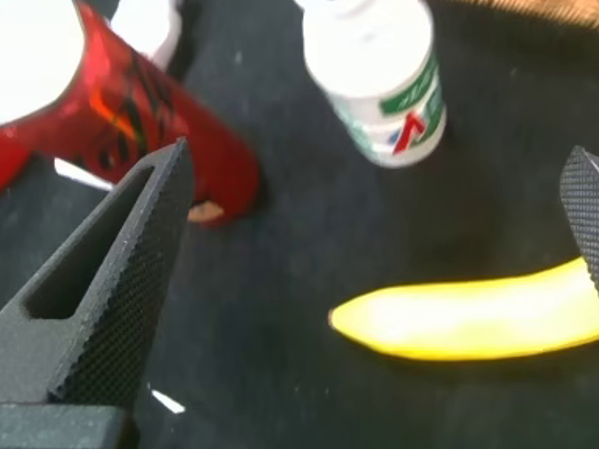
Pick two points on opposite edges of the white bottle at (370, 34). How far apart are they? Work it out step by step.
Real size ~ 5.0 cm
Opposite edges: (305, 50), (431, 20)
Size in pixels = sqrt((431 - 305)**2 + (50 - 20)**2) = 130 px
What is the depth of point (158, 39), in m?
0.319
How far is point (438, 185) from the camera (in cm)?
27.1
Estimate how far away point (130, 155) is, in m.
0.202
